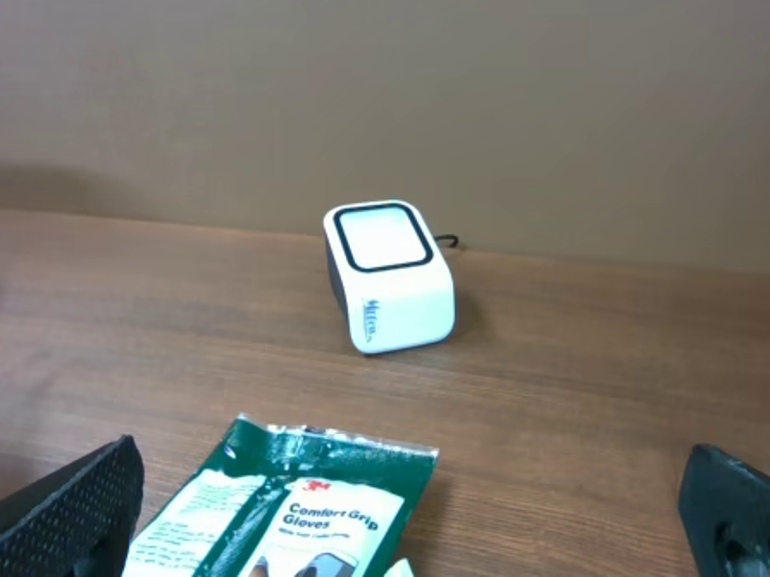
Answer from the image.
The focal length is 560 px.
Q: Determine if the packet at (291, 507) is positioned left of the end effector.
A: Yes
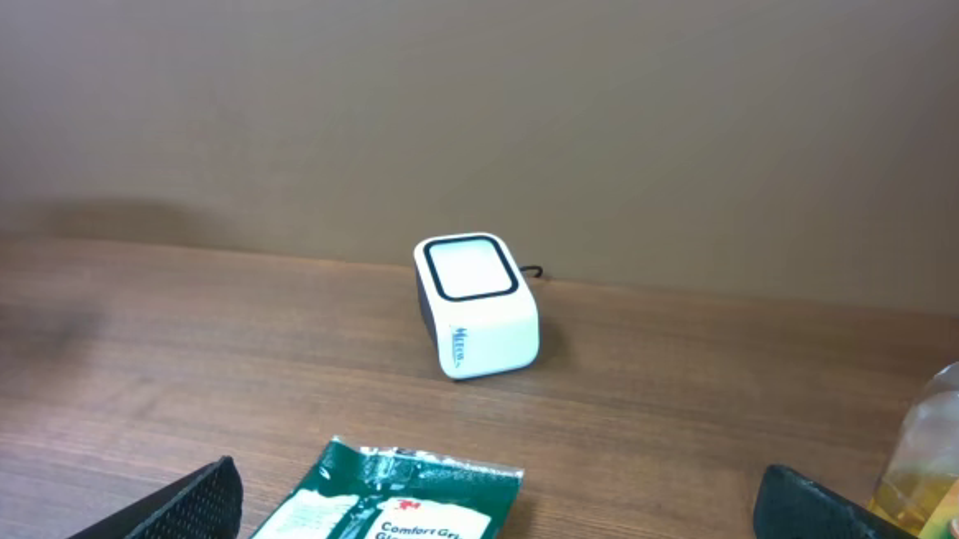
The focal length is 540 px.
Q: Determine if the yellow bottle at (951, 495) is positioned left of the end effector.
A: No
